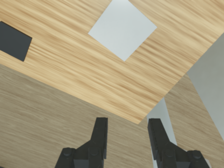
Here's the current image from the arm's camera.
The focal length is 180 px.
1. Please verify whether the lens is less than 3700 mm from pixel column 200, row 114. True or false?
True.
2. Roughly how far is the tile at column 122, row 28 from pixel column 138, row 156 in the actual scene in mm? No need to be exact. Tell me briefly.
Roughly 1809 mm in a straight line.
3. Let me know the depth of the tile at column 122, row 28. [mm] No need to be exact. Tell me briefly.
Estimated at 300 mm.
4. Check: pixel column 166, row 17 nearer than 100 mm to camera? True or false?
False.
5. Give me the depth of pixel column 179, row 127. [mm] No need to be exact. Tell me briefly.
Maybe 1580 mm.
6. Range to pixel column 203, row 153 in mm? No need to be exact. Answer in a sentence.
I'd say 1769 mm.
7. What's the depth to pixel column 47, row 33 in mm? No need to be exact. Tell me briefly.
Depth: 317 mm.
